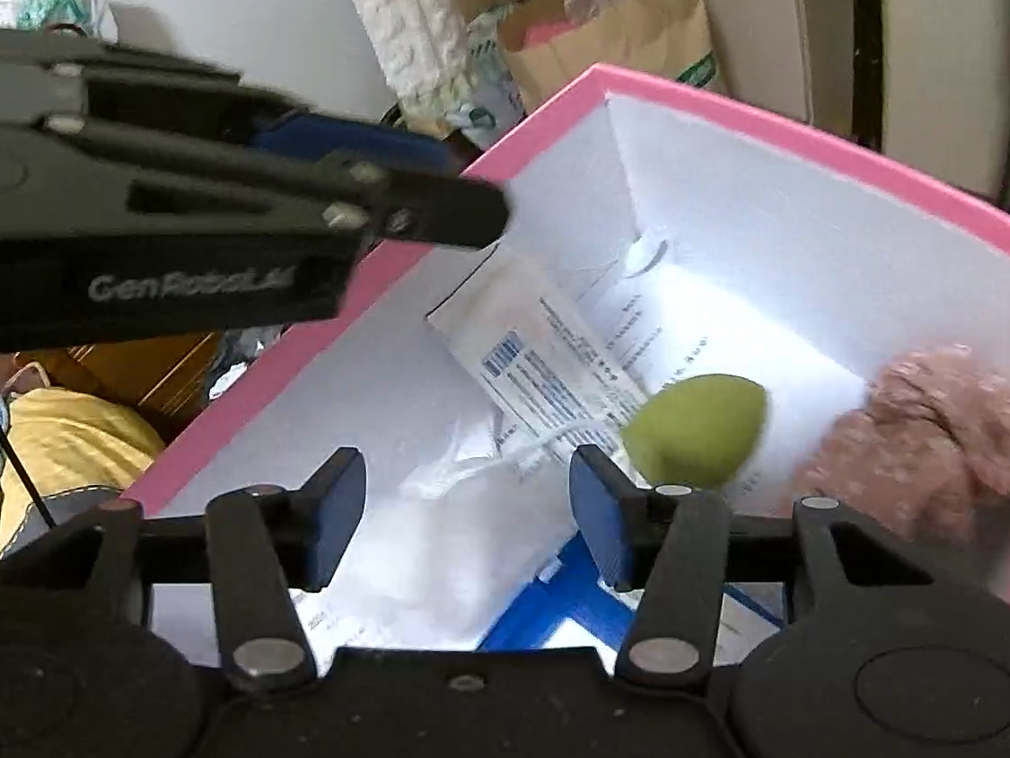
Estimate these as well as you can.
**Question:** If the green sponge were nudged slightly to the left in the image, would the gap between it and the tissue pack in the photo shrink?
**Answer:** yes

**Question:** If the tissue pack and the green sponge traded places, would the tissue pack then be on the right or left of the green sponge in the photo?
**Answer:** right

